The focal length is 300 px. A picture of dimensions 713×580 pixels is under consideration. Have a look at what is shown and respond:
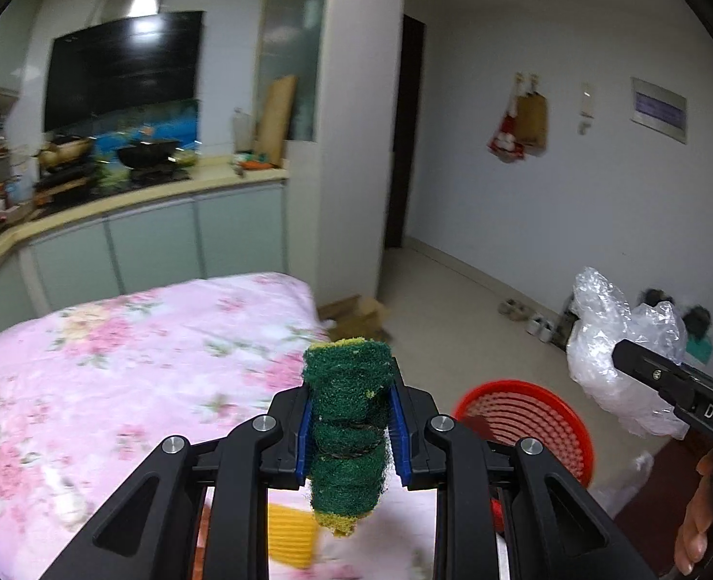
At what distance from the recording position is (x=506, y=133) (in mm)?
1518

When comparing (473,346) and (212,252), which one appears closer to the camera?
(212,252)

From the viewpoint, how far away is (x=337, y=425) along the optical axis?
0.09 m

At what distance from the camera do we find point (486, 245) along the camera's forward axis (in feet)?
6.61

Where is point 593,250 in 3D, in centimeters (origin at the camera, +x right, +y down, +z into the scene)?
(142.1, -24.4, 136.0)

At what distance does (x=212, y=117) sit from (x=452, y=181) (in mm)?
1706

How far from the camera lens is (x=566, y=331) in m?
1.43

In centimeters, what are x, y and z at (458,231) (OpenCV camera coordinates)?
(78.7, -45.4, 219.1)

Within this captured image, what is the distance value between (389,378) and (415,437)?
2.8 cm

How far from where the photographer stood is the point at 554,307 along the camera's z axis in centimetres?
167.8

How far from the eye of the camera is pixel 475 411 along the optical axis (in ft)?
1.17

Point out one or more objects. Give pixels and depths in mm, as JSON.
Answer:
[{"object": "pink floral cloth", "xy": [132, 361], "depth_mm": 295}, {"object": "kitchen counter", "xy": [122, 201], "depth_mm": 785}, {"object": "red slatted basket", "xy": [532, 423], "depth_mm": 348}]

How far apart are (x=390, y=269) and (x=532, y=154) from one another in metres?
1.30

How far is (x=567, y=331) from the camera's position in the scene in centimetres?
141.7

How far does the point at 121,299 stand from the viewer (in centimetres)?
39.4

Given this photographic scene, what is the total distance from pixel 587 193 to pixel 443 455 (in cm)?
191.7

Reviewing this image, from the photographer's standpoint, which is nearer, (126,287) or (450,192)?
(126,287)

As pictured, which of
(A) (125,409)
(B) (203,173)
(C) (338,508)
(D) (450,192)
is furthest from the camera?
(D) (450,192)
